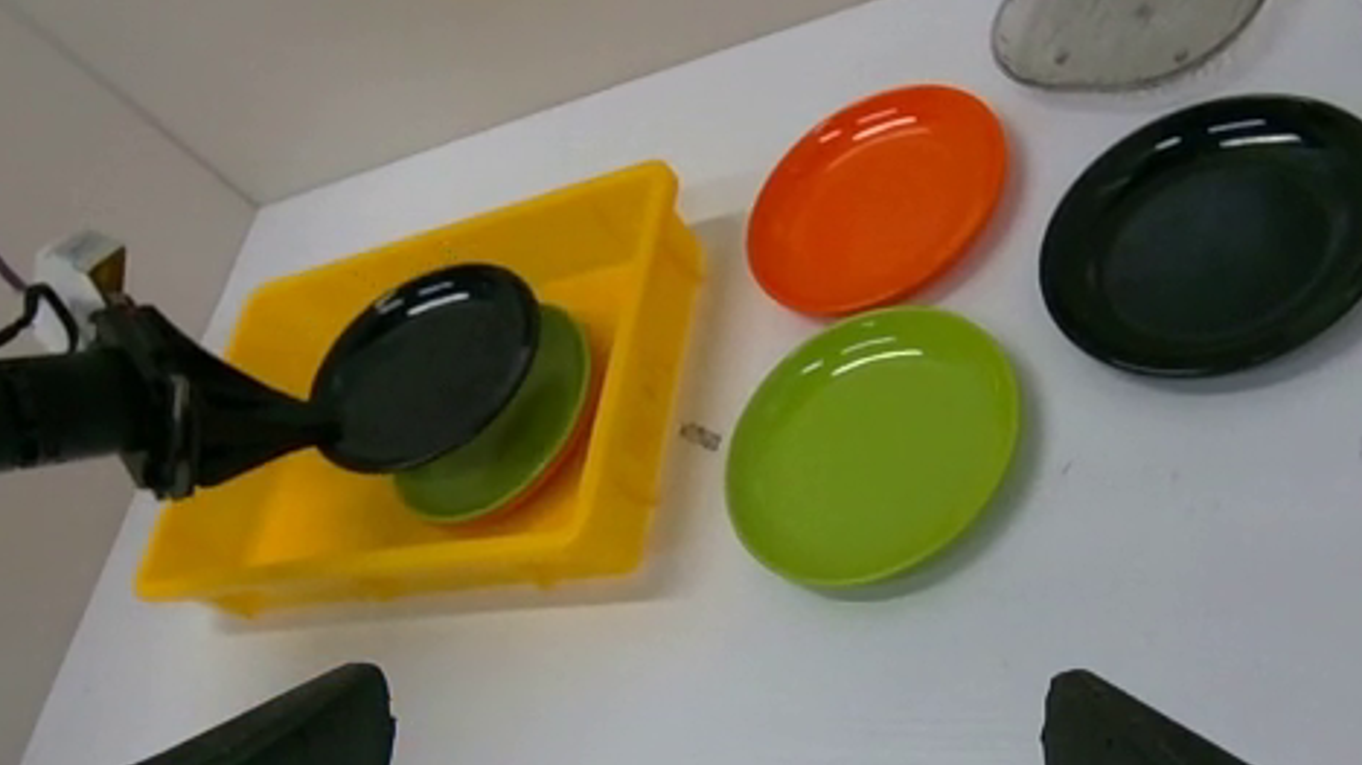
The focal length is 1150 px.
Q1. Please work out how wide the orange plate at column 889, row 190 is.
A1. 14.7 cm.

Q2. What does the green plate at column 877, row 440 measure across?
A2. 14.9 cm.

Q3. Which has the lower depth value, the plastic bin at column 295, row 533 or the orange plate at column 889, row 190?
A3. The orange plate.

